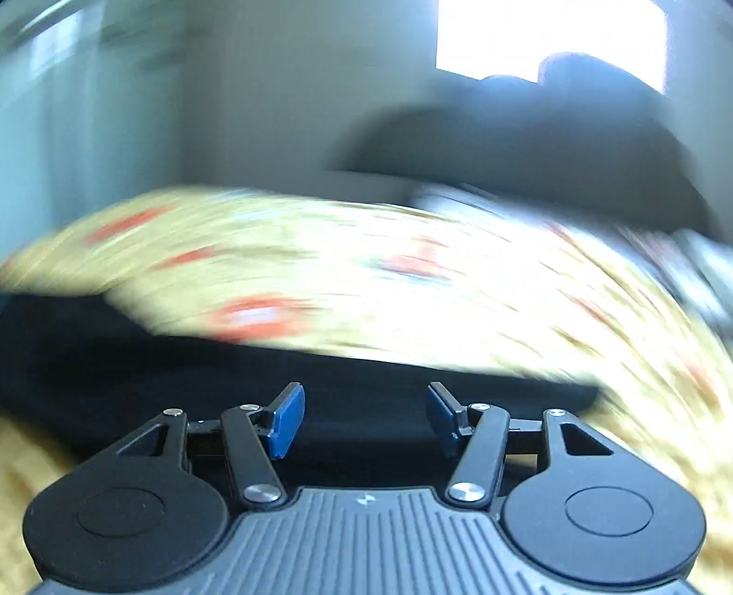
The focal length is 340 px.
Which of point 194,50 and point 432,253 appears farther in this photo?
point 194,50

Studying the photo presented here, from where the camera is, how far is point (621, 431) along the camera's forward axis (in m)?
0.230

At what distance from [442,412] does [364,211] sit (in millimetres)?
671

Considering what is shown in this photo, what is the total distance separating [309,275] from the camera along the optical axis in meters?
0.443

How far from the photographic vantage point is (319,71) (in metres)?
1.301

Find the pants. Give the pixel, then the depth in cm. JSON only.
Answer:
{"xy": [229, 383], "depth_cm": 22.1}

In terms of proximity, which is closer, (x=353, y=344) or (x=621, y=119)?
(x=353, y=344)

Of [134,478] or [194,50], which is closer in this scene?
[134,478]

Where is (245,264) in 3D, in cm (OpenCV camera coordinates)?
(-16.5, -4.6, 46.0)

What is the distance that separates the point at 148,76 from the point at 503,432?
1.614 m

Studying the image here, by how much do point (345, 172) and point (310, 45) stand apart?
630 mm

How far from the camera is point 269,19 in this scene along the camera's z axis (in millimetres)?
1192

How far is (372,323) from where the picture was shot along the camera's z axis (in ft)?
1.182

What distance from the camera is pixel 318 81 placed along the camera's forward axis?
1322 millimetres

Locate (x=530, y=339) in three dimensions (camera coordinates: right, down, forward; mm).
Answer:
(181, 45, 355)

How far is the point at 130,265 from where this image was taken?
42.5 cm

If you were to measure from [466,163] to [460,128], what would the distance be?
153 millimetres

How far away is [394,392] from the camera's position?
0.227m
